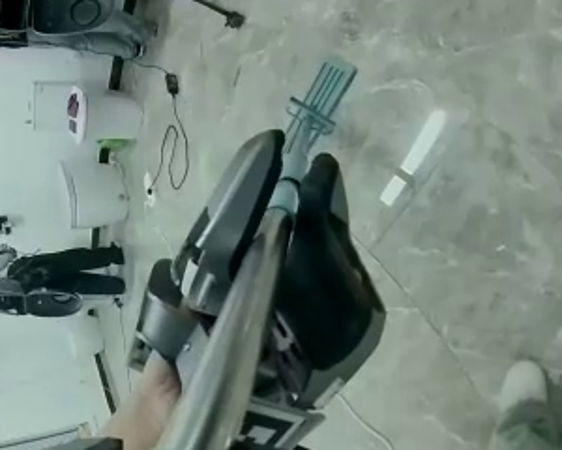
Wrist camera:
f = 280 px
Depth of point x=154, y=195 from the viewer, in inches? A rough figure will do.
Roughly 64 in
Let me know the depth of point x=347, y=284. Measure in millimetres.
Roughly 144 mm
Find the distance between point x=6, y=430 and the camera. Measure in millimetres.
Roughly 1662 mm
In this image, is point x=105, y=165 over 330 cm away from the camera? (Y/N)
N
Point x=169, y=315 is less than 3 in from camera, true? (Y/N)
N
